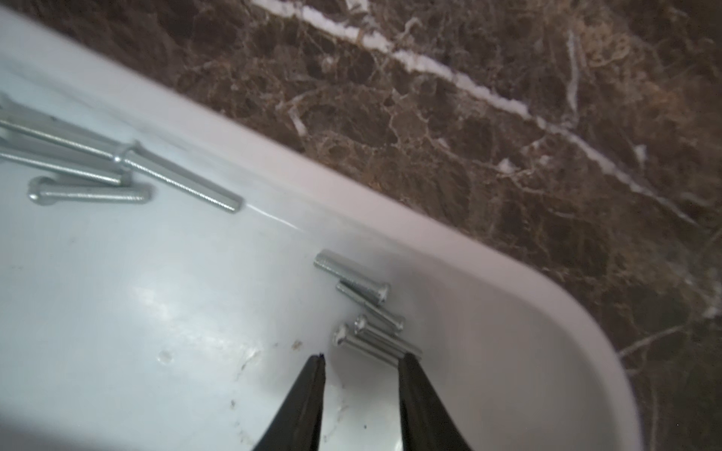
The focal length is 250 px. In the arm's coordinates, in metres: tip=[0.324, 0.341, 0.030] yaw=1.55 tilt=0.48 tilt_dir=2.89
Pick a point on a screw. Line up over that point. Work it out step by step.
Screw: pixel (395, 320)
Going straight down, the gripper lands at: (355, 353)
Gap right in the picture ≈ 0.018 m
Gap up in the picture ≈ 0.012 m
Picture right, in the arm's axes = (cos(yaw), sin(yaw)) = (cos(1.55), sin(1.55)) = (0.021, 1.000)
Picture up, in the arm's axes = (-sin(yaw), cos(yaw)) = (-1.000, 0.021)
Move = gap right × picture right + gap up × picture up = 0.018 × (0.021, 1.000) + 0.012 × (-1.000, 0.021) = (-0.012, 0.018) m
New position = tip + move = (0.324, 0.341) + (-0.012, 0.018) = (0.312, 0.359) m
Length of the move = √((-0.012)² + 0.018²) = 0.022 m
Lined up already (within 0.02 m)? 0.022 ≥ 0.02, so no
